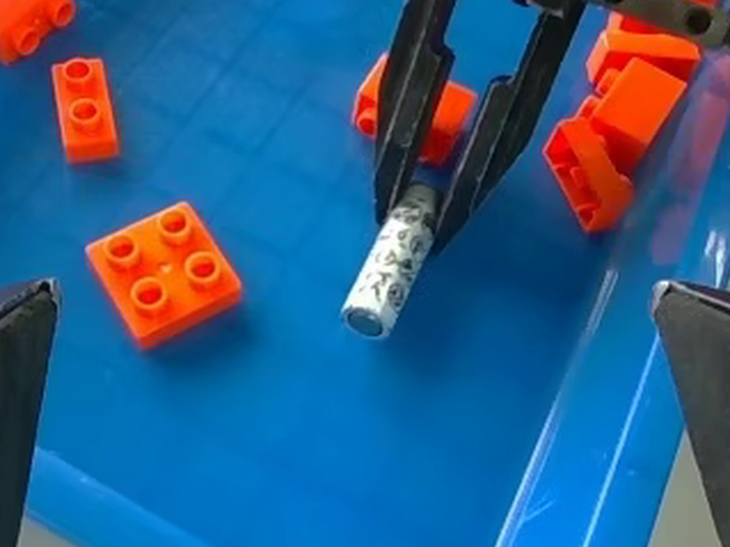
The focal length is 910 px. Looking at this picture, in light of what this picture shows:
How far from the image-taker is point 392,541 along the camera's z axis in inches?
8.11

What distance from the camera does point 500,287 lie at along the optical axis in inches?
9.53

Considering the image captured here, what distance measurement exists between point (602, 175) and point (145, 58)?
13.6 cm

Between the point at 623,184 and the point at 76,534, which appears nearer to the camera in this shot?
the point at 76,534

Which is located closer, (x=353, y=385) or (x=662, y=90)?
(x=353, y=385)

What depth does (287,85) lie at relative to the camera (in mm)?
268

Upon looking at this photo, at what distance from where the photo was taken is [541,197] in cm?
25.9

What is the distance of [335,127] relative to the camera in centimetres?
26.2

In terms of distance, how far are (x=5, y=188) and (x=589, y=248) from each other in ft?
0.52

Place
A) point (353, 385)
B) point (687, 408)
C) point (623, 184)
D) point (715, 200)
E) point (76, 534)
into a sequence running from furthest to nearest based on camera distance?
point (623, 184)
point (353, 385)
point (715, 200)
point (76, 534)
point (687, 408)

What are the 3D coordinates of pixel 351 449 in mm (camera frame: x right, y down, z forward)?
(-3, 42, 214)

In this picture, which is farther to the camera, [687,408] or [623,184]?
[623,184]

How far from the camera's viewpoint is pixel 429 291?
23.8 cm

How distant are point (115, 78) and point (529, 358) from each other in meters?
0.14

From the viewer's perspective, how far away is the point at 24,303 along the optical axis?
8.9cm

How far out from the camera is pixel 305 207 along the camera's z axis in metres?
0.25

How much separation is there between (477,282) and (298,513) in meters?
0.08

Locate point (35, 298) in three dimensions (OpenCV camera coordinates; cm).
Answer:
(-3.4, 0.3, 9.1)

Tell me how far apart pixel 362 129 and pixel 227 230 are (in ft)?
0.17

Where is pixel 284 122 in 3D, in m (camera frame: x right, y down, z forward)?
(-0.023, -0.044, 0.261)

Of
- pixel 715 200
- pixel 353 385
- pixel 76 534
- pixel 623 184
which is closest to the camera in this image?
pixel 76 534

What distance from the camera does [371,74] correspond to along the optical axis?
0.26 meters

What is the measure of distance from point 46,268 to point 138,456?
56 millimetres
